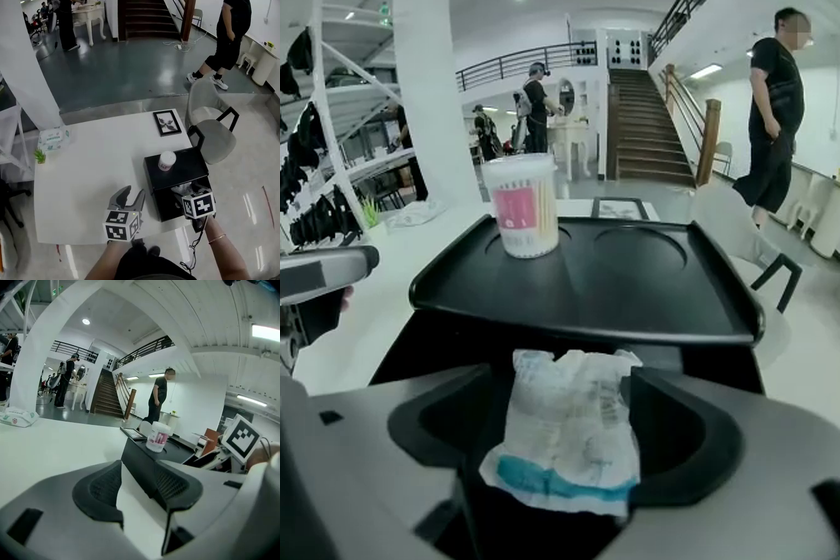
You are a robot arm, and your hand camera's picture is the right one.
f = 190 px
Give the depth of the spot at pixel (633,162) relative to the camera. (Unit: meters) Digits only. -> 2.545
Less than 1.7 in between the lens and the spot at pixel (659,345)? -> No
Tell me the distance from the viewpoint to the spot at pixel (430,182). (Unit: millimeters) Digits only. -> 938
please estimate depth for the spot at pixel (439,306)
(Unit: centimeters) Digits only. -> 12.3
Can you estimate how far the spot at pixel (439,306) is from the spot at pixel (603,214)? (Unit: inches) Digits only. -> 13.2
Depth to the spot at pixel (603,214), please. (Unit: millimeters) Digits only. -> 364
